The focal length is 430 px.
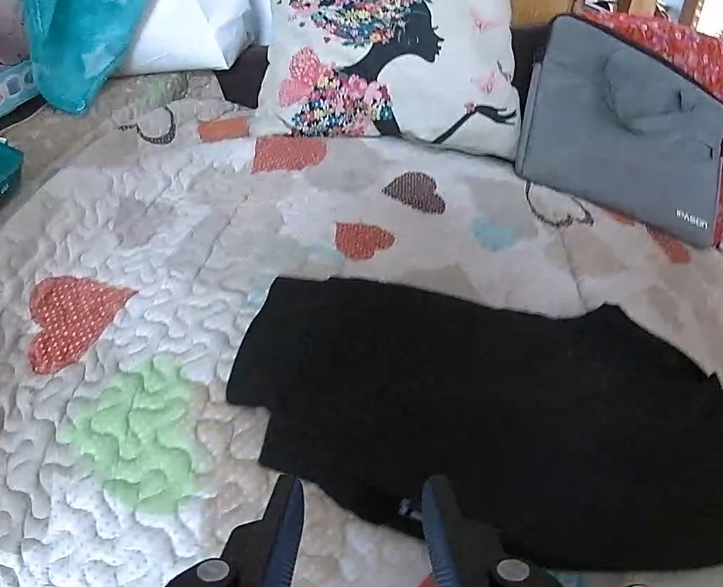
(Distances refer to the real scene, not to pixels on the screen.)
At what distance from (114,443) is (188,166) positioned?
325 mm

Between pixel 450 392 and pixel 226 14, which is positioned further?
pixel 226 14

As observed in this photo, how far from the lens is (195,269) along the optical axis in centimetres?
33.2

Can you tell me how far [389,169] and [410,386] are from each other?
0.333m

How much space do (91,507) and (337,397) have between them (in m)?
0.157

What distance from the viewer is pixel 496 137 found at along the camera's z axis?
0.559 m

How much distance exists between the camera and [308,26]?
1.665 ft

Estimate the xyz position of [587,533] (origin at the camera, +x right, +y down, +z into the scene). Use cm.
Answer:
(14.0, 14.0, 20.6)

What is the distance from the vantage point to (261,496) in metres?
0.205

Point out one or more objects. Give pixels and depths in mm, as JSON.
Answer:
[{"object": "gray laptop sleeve", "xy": [626, 126], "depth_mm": 532}, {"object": "black pants", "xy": [506, 421], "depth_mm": 253}, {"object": "heart-patterned quilt", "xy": [98, 322], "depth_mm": 270}, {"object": "printed pillow", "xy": [386, 42], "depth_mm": 499}]

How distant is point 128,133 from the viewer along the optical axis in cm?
42.2

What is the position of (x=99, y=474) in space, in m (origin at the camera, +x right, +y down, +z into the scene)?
(-0.147, 0.093, 0.192)

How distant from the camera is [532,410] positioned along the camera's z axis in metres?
0.262

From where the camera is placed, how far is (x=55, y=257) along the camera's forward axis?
0.936 feet

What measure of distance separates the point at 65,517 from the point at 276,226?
11.83 inches

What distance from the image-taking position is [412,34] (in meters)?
0.499

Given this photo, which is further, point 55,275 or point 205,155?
point 205,155

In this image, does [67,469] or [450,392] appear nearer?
[67,469]
